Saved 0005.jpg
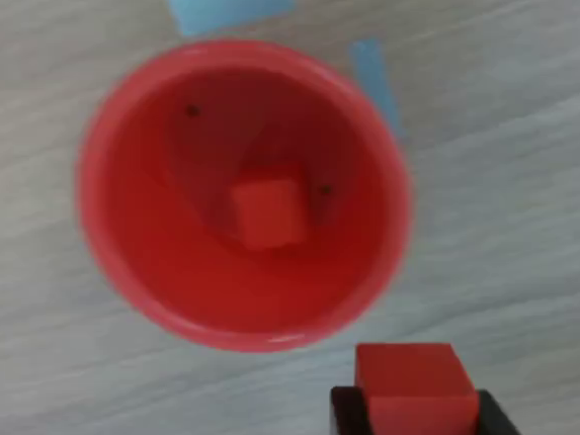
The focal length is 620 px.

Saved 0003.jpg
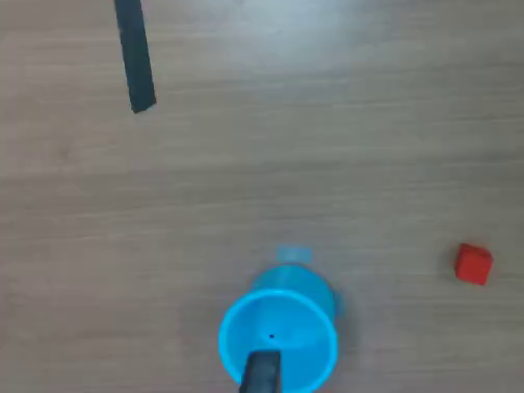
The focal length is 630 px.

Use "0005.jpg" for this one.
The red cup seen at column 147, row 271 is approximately 3.7 inches in width.
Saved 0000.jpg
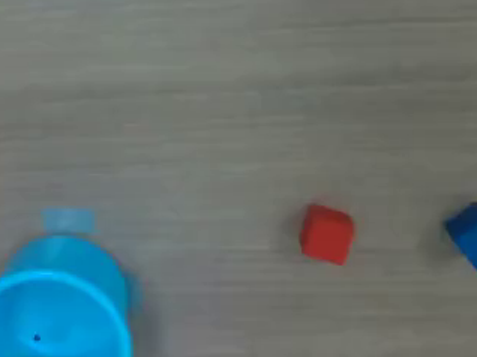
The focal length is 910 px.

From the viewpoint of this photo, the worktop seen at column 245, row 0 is 21.6 inches away.
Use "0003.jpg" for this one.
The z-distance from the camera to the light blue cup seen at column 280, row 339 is 23.6 inches.
